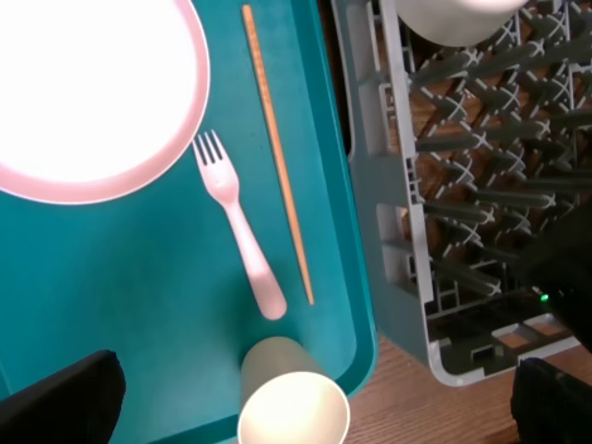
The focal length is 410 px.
remaining stroke from the fingertips to the pink round plate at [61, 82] (cm) ... 22.3
planar TCP move to the pink round plate (cm; count right and up as positive) ... (-17.7, 3.9)
sideways alignment to the wooden chopstick (cm; use signs: + is right) ... -4.1
the teal tray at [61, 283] side-to-side offset from the gripper axis (cm; positive means right) ... -19.1
the wooden chopstick forward distance from tips along the approach axis (cm) ... 26.0
